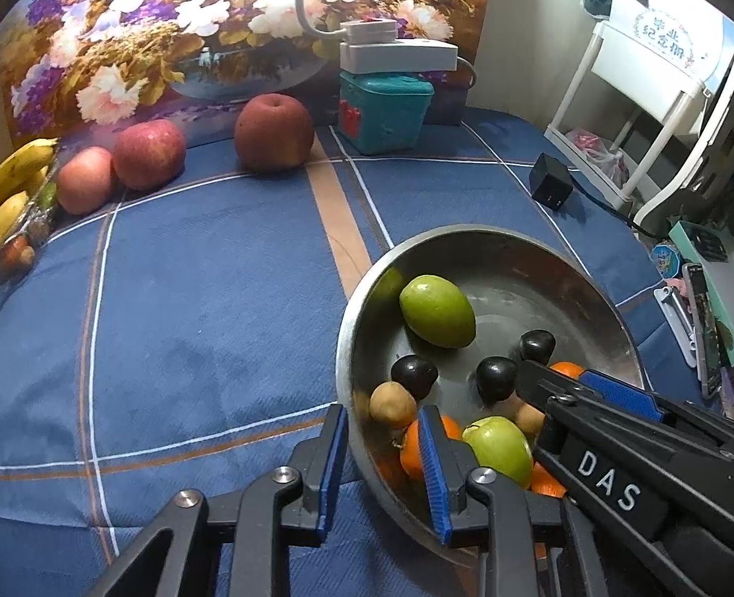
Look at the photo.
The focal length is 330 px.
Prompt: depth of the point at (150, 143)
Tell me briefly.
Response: From where the picture was taken, the point at (150, 143) is about 227mm away.

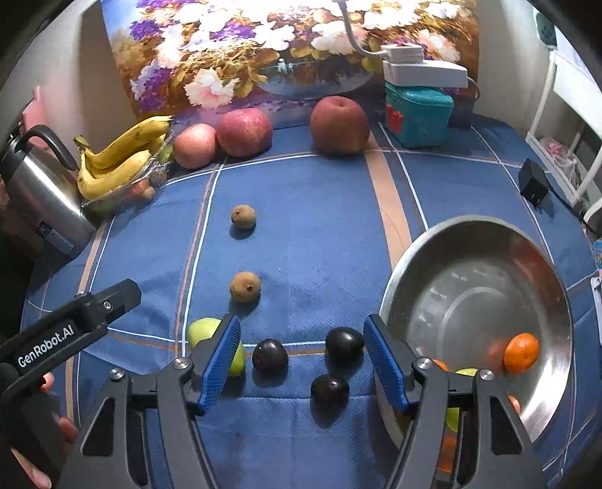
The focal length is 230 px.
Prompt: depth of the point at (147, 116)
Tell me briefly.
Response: From where the picture was taken, the point at (147, 116) is about 275mm away.

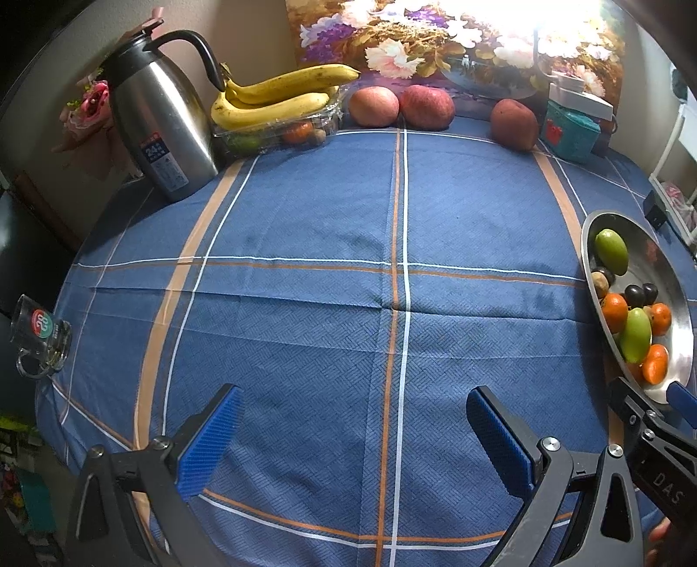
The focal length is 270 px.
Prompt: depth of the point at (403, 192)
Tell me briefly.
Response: From where the picture was taken, the point at (403, 192) is about 260mm away.

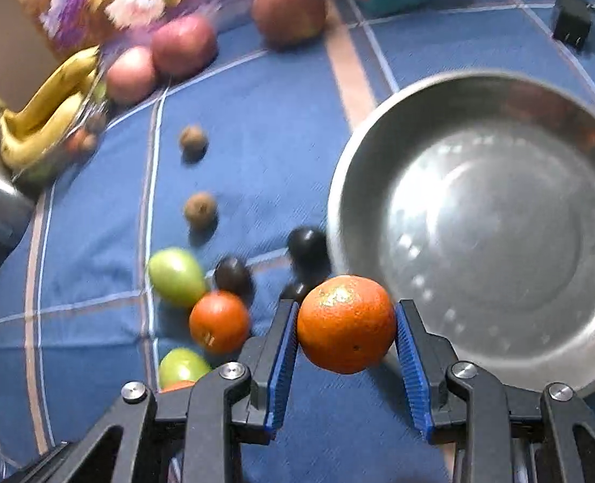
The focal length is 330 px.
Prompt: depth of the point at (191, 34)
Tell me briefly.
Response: From where the picture was taken, the point at (191, 34) is about 296mm away.

